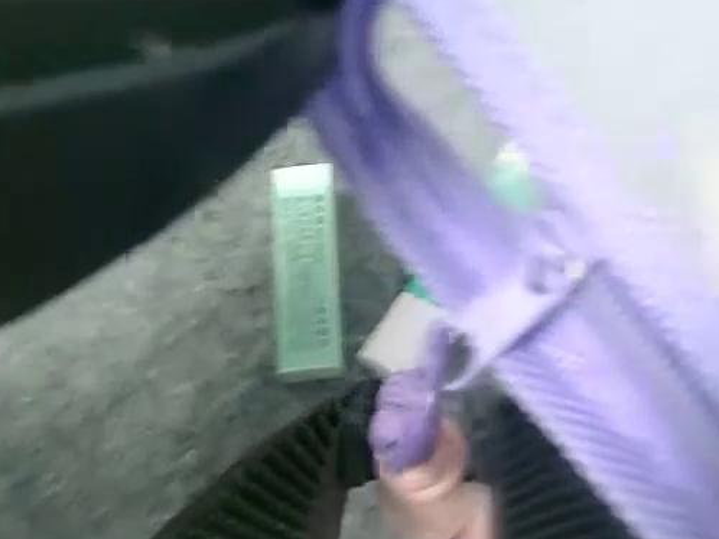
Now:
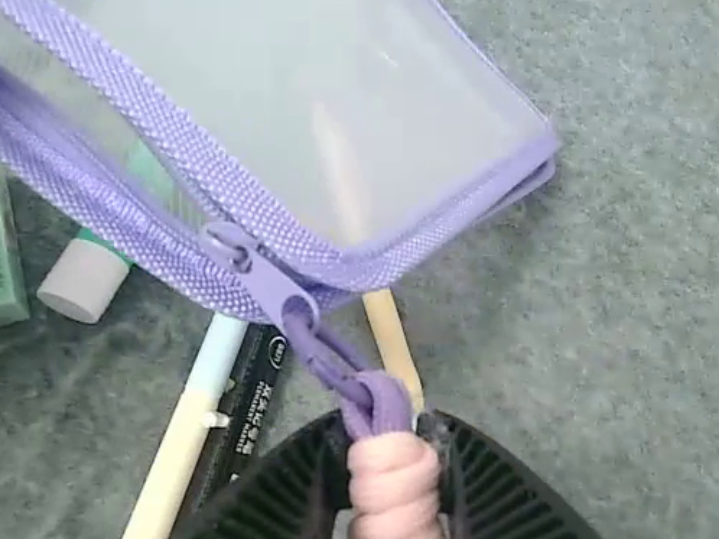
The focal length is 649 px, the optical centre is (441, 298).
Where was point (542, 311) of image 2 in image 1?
out of view
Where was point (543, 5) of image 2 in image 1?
out of view
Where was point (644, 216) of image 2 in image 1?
out of view
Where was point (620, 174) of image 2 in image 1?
out of view
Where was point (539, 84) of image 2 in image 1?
out of view
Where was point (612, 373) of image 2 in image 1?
out of view
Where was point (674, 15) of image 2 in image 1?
out of view
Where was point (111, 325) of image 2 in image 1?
hidden
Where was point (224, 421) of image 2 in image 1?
out of view
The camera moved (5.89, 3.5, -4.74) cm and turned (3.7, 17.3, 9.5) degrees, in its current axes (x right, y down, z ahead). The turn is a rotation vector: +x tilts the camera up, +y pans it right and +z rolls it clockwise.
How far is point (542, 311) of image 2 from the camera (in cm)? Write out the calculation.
Same point in image 1: out of view, so can't triangulate
Estimated depth: about 27.0 cm
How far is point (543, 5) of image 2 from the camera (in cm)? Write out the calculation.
Same point in image 1: out of view, so can't triangulate
Estimated depth: about 35.2 cm
